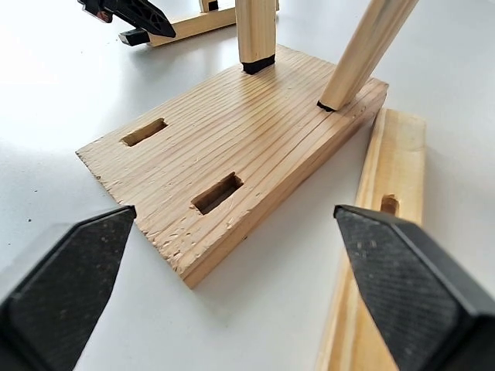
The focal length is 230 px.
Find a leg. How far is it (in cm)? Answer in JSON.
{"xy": [385, 15], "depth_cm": 13.2}
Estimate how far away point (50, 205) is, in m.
0.18
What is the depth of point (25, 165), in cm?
20.2
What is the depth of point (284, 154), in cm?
16.3
